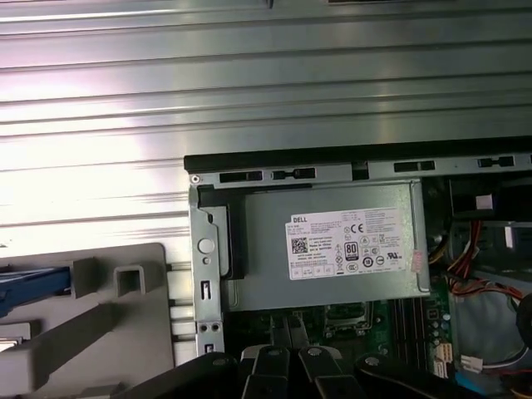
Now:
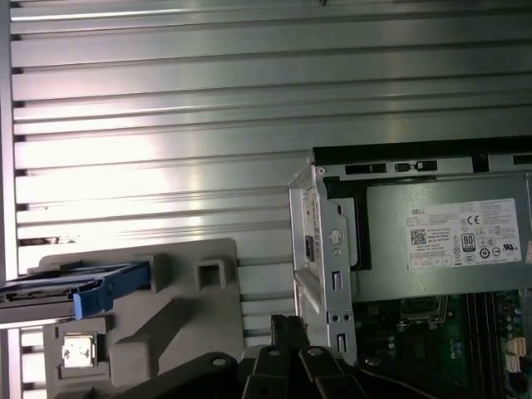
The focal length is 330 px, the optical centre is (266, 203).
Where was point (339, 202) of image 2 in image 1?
[210, 211]
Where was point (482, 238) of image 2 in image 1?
[366, 247]
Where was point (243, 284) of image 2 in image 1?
[172, 289]
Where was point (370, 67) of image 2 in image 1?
[303, 70]
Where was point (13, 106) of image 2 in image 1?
out of view
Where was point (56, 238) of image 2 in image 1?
out of view
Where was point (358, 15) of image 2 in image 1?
[292, 18]
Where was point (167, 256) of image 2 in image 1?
[95, 261]
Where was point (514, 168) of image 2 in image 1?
[395, 175]
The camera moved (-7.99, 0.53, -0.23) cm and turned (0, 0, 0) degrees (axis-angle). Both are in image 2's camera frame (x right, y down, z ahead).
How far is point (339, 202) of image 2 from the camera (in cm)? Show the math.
Match in image 1: (210, 211)
Lens distortion: small
Without the rotation = (210, 211) rotated by (0, 0, 0) degrees = (210, 211)
Parallax in x = 210 - 339 = -129 px
Pixels from centre = 210 - 266 = -56 px
Depth = (focal length * move right - pixels from centre * move ahead) / parallax = (330 * (-7.99) - (-56) * (-0.23)) / (-129) = (-2636.7 - 12.88) / (-129) = -2649.58 / (-129) = 20.5 cm
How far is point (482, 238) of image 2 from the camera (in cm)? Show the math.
Match in image 1: (366, 247)
Lens distortion: small
Without the rotation = (366, 247) rotated by (0, 0, 0) degrees = (366, 247)
Parallax in x = 366 - 482 = -116 px
Pixels from centre = 366 - 266 = 100 px
Depth = (focal length * move right - pixels from centre * move ahead) / parallax = (330 * (-7.99) - 100 * (-0.23)) / (-116) = (-2636.7 - (-23)) / (-116) = -2613.7 / (-116) = 22.5 cm
